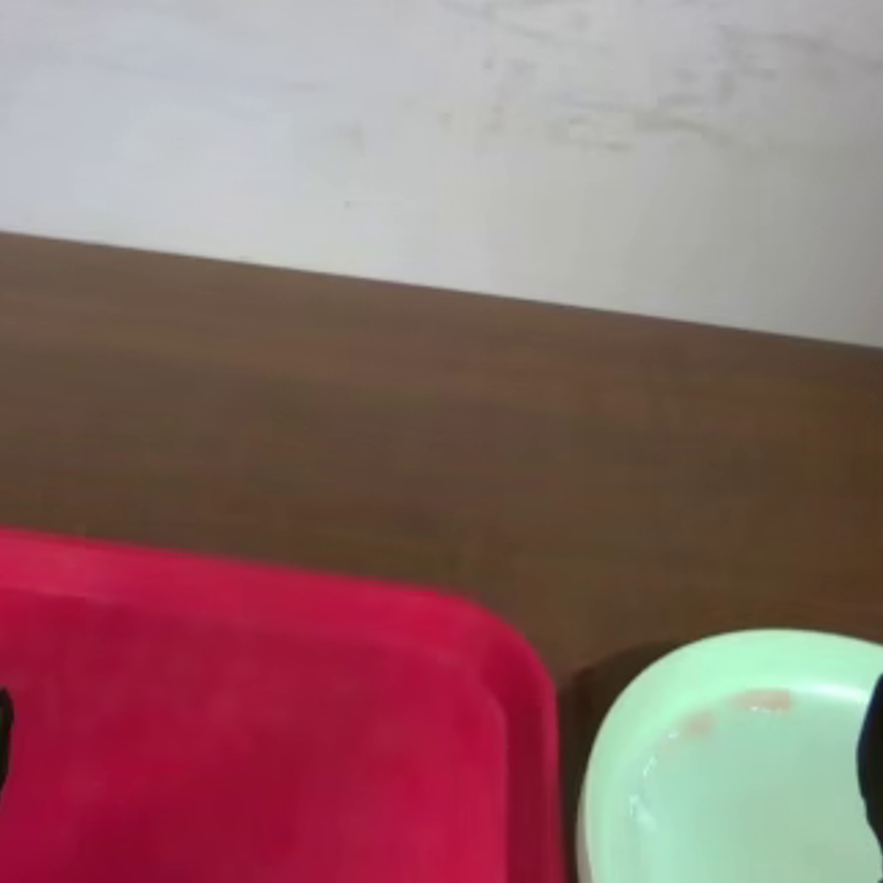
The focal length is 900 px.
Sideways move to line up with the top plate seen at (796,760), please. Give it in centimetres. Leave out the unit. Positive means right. 12.2
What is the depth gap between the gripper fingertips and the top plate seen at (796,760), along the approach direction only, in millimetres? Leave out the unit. 148
